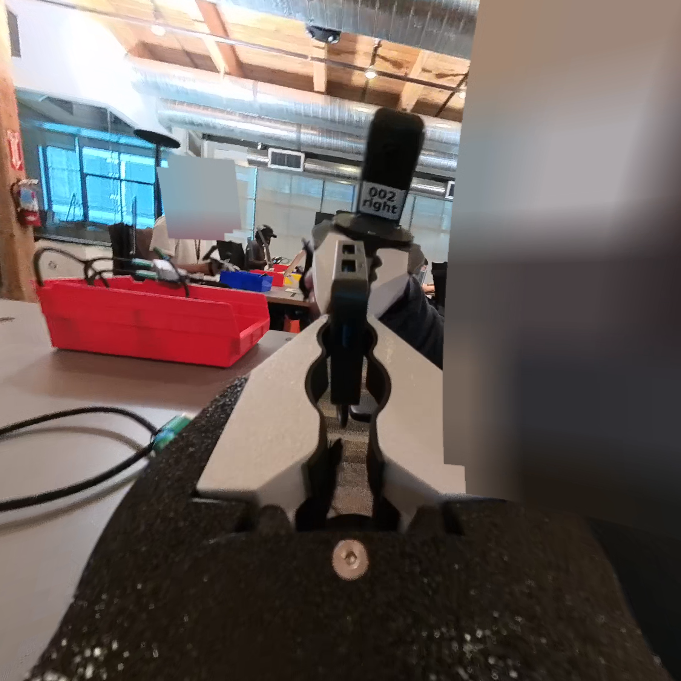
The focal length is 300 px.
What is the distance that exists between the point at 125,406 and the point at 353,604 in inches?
14.89

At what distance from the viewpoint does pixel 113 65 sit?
12.822ft

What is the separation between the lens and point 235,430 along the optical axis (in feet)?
0.252

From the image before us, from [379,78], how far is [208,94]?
2295mm

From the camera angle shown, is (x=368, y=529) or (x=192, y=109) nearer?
(x=368, y=529)

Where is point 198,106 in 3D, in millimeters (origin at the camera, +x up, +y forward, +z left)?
(3497, 4708, 2107)

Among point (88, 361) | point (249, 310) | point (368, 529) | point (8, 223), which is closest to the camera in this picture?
point (368, 529)

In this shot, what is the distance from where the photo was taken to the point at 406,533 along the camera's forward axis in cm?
5.2

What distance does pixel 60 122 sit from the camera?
427.5cm

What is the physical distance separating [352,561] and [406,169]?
10.88 inches

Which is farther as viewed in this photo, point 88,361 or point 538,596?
point 88,361

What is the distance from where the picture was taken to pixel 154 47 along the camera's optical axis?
14.245ft

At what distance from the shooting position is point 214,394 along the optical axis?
39.2 cm

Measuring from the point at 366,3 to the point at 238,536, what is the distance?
3079 millimetres

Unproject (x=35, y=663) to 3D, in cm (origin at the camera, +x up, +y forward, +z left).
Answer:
(-13.5, 12.6, 12.7)

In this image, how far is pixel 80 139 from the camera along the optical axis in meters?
4.407

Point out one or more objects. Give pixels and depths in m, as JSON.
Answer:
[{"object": "black switch", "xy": [347, 358], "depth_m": 0.122}, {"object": "red bin", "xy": [141, 331], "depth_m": 0.459}]

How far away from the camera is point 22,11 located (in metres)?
3.510
